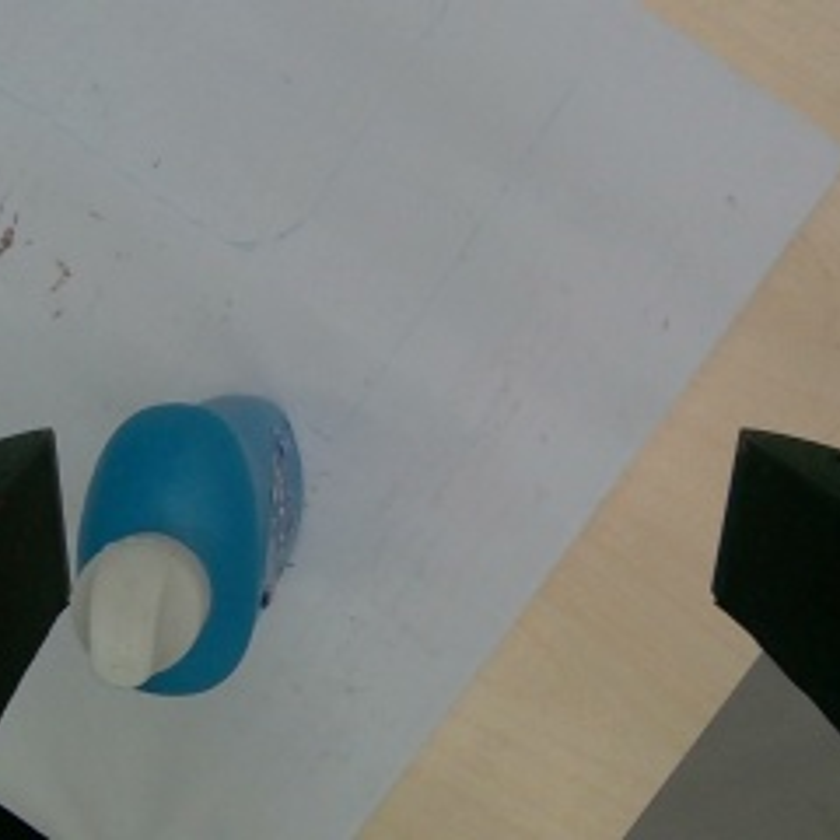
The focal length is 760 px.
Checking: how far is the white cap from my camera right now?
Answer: 18.0 centimeters
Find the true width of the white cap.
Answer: 3.2 centimeters
